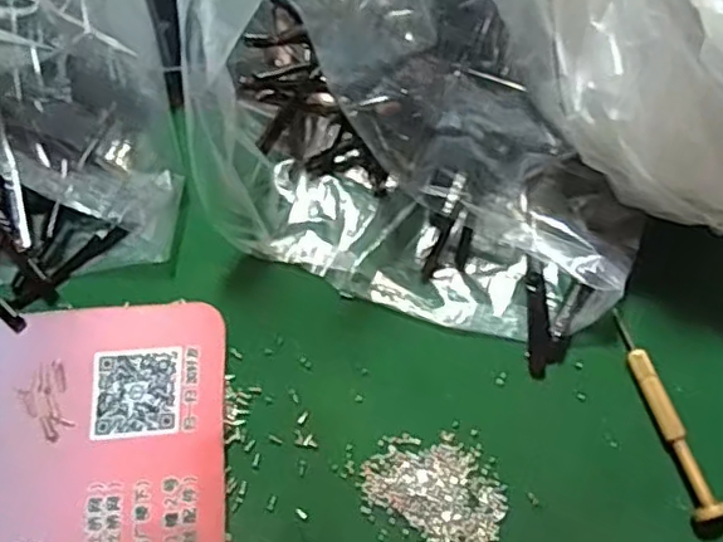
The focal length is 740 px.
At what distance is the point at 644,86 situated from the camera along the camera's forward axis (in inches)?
11.08

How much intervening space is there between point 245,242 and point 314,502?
0.12 m

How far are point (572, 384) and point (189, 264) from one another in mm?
184

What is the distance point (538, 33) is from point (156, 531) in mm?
256

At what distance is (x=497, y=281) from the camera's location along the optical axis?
0.34 meters

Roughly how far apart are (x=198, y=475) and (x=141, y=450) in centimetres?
2.7

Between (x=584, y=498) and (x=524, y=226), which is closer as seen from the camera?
(x=584, y=498)

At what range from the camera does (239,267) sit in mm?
350

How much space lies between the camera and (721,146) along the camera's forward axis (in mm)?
285

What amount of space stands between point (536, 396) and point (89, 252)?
21.5 centimetres

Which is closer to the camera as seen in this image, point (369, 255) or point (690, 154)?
point (690, 154)

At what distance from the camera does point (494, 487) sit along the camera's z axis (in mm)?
316

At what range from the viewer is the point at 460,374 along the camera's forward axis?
1.089 feet

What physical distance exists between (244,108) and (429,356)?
0.481 ft

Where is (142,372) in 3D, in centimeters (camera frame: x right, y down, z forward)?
(-9.7, 4.5, 33.0)

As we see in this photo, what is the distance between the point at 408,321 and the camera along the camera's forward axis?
340mm

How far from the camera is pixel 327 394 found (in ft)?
1.08

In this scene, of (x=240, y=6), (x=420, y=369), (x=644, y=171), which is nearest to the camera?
(x=240, y=6)

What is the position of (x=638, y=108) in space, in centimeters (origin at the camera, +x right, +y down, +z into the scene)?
(10.7, -6.3, 28.6)

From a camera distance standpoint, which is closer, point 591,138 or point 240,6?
point 240,6

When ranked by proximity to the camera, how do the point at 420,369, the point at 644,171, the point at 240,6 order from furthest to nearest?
the point at 420,369 > the point at 644,171 > the point at 240,6

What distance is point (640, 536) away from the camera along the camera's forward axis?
1.012 feet

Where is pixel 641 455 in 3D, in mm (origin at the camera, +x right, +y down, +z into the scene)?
(120, 79, 316)
